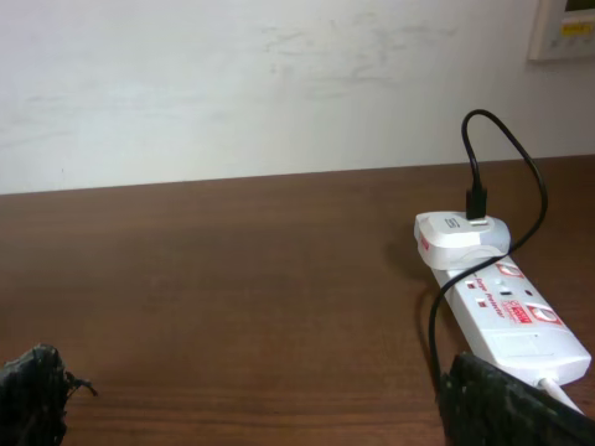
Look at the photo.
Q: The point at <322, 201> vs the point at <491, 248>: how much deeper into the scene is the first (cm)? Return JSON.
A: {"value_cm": 19.2}
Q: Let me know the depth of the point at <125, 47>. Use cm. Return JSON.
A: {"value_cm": 52.4}
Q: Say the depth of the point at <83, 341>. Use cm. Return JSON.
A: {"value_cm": 33.1}
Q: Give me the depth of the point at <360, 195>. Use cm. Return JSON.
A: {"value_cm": 55.4}
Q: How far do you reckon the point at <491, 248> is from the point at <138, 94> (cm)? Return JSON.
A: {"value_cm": 48.5}
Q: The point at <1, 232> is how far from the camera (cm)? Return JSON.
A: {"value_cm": 50.8}
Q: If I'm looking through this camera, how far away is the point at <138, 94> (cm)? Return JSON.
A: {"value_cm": 55.5}
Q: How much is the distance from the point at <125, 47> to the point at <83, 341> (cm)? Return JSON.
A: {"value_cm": 39.6}
